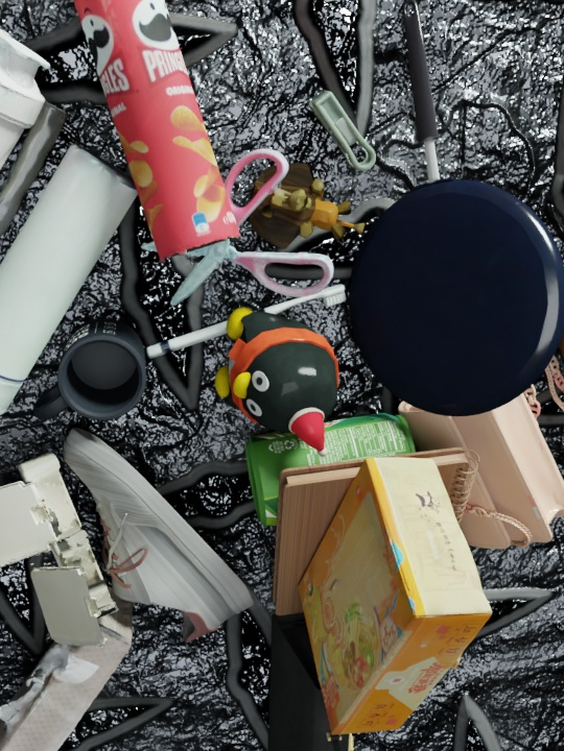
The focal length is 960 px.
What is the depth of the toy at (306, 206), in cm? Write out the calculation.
Opposite edges: (289, 166), (362, 231)
True size across the line of sight ≈ 8.3 cm
Size in the image = √((362 - 289)² + (231 - 166)²) = 98 px
Distance from the camera = focal length × true size / size in the image = 960 × 8.3 / 98 = 81.3 cm
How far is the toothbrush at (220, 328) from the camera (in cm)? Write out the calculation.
Opposite edges: (147, 355), (345, 291)
True size across the line of sight ≈ 18.6 cm
Size in the image = √((345 - 147)² + (355 - 291)²) = 208 px
Distance from the camera = focal length × true size / size in the image = 960 × 18.6 / 208 = 85.8 cm
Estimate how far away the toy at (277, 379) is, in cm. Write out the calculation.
Opposite edges: (234, 309), (322, 451)
True size across the line of sight ≈ 14.3 cm
Size in the image = √((322 - 234)² + (451 - 309)²) = 167 px
Distance from the camera = focal length × true size / size in the image = 960 × 14.3 / 167 = 82.2 cm
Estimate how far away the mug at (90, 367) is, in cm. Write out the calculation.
Opposite edges: (42, 394), (143, 394)
True size across the line of sight ≈ 8.5 cm
Size in the image = 143 - 42 = 101 px
Distance from the camera = focal length × true size / size in the image = 960 × 8.5 / 101 = 80.8 cm
